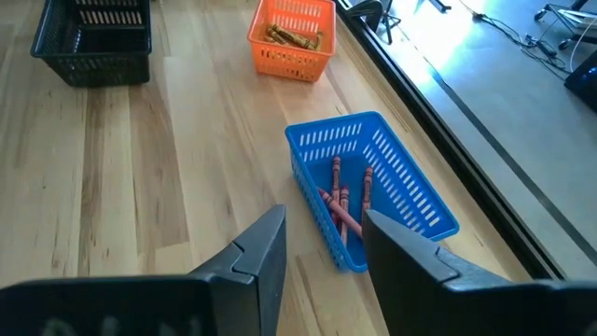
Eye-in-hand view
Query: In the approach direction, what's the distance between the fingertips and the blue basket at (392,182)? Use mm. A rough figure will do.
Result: 206 mm.
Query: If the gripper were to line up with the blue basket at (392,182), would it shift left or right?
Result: Right, as far as I can tell.
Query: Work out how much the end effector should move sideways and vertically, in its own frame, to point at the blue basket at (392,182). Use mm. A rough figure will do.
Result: Move 83 mm right and 74 mm down.
